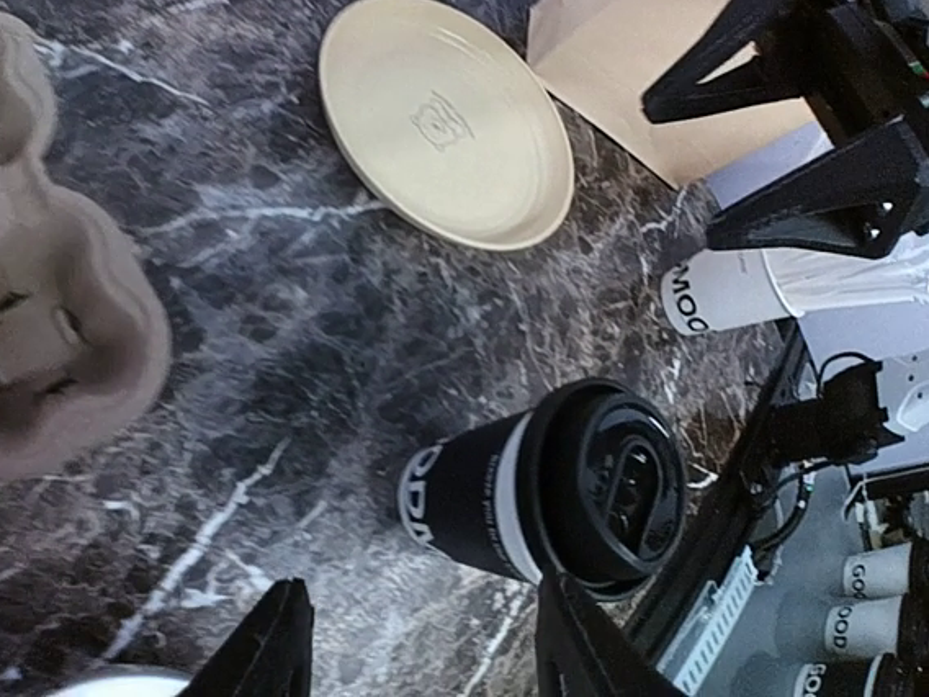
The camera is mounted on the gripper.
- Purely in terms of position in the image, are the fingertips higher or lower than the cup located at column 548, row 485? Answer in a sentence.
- In the image, the fingertips appear lower than the cup located at column 548, row 485.
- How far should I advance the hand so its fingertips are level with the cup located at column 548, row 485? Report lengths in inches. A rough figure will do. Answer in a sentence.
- Projected onto the approach axis, the distance from the fingertips to the cup located at column 548, row 485 comes to 3 inches.
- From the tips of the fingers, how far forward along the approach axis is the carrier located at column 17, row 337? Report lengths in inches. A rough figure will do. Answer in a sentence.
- The along-axis distance from the fingertips to the carrier located at column 17, row 337 works out to 5 inches.
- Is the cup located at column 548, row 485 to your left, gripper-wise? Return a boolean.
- False
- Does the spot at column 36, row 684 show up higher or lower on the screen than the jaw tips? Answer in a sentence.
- In the 2D image, the spot at column 36, row 684 appears lower than the jaw tips.
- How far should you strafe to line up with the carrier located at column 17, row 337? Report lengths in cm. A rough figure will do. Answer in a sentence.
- Measured sideways from the fingers, the position of the carrier located at column 17, row 337 is 17 centimeters left.
